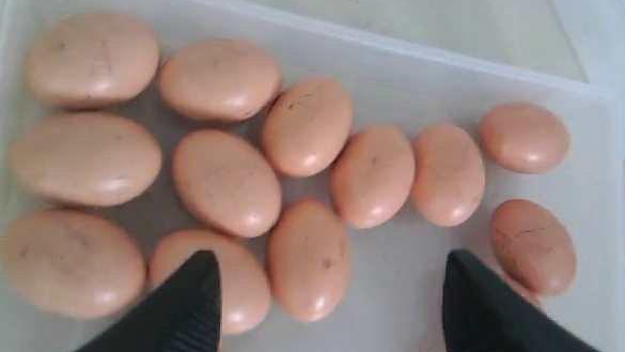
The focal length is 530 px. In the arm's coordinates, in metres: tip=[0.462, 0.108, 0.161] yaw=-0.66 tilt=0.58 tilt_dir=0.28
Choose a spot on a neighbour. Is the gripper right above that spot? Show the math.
Neighbour: at (240, 276)
Where the gripper would land: (238, 244)
Gap right in the picture: about 0.000 m
Gap up in the picture: about -0.014 m
Picture right, in the arm's axes = (cos(yaw), sin(yaw)) = (cos(-0.66), sin(-0.66)) = (0.790, -0.613)
Picture up, in the arm's axes = (-sin(yaw), cos(yaw)) = (0.613, 0.790)
Move = gap right * picture right + gap up * picture up = 0.000 * (0.790, -0.613) + (-0.014) * (0.613, 0.790) = (-0.009, -0.011) m
Goal = tip + move = (0.462, 0.108) + (-0.009, -0.011) = (0.453, 0.097) m
Length of the move = sqrt((-0.009)^2 + (-0.011)^2) = 0.014 m
Lined up (within 0.02 m)? 0.014 < 0.02, so yes
